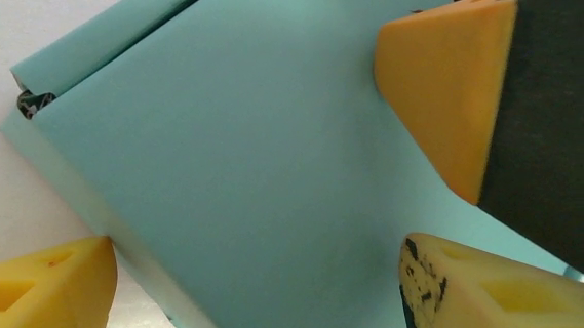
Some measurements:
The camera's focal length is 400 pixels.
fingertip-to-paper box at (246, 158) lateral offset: Left by 3 millimetres
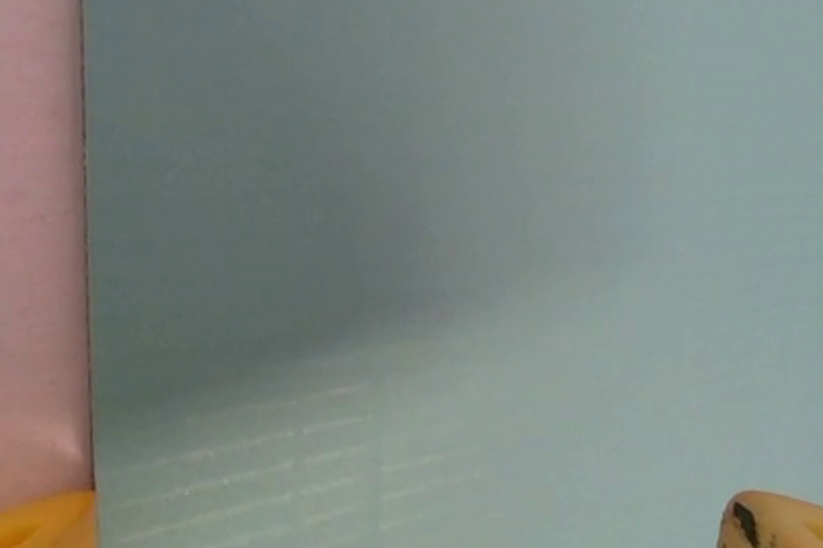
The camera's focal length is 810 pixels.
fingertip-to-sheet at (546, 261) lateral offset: Right by 18 millimetres
